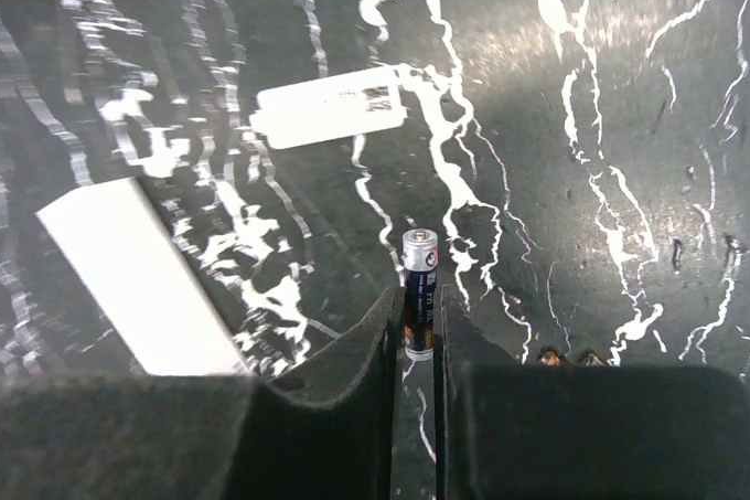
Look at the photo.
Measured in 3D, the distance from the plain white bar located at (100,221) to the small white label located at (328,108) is 10 cm.
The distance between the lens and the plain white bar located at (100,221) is 20 cm.
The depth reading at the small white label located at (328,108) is 20 cm.
